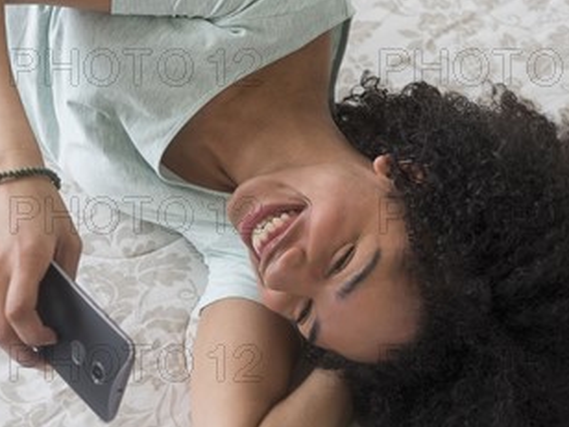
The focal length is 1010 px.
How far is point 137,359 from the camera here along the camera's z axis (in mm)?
1068

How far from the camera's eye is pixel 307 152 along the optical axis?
40.3 inches

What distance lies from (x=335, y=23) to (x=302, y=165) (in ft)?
0.54

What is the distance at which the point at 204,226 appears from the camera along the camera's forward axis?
1.13 meters

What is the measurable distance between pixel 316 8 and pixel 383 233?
0.93 ft

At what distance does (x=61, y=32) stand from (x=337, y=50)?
1.00 ft

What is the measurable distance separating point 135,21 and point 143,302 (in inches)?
12.0

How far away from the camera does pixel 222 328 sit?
1.03 m

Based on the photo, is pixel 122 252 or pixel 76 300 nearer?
pixel 76 300

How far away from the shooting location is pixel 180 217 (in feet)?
3.74

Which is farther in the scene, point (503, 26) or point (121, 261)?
point (503, 26)

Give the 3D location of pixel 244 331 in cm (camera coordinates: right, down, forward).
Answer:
(-4, 12, 103)

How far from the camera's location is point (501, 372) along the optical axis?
889 mm

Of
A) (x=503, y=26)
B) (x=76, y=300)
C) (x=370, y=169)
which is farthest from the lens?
(x=503, y=26)

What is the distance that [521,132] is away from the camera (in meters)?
1.00

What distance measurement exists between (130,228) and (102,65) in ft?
0.68

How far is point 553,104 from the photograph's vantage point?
135 centimetres

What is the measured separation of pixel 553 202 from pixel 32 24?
2.02ft

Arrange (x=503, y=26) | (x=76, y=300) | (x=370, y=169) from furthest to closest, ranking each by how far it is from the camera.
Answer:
1. (x=503, y=26)
2. (x=370, y=169)
3. (x=76, y=300)

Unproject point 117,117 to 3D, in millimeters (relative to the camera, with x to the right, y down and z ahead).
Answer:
(-182, -105, 1100)

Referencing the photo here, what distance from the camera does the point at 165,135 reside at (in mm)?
1058

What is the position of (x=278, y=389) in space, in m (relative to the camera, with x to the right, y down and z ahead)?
(-0.01, 0.18, 1.03)

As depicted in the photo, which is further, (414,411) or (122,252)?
(122,252)
